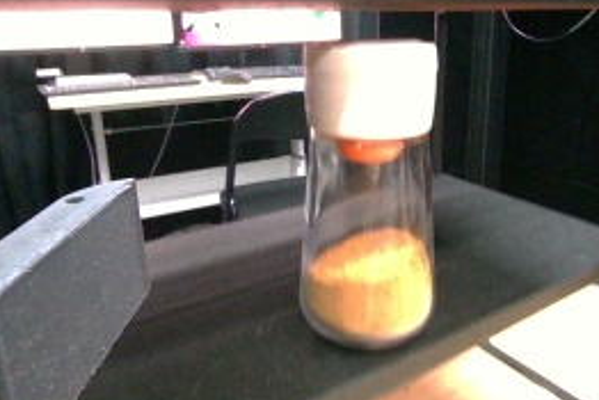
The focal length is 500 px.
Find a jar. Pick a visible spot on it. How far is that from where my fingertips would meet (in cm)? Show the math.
Where the fingertips would meet: at (376, 200), depth ≈ 11.4 cm
Jar: at (369, 92), depth ≈ 20.0 cm
Forward = object depth - fingertip depth = 20.0 - 11.4 = 8.6 cm
Right of the fingertips ≈ 0.4 cm
Down from the fingertips ≈ -3.8 cm
Distance = √(forward² + right² + down²) = √(8.6² + 0.4² + (-3.8)²) = 9.4 cm
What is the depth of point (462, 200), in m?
0.430
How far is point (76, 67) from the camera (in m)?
1.657
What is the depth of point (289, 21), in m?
1.831
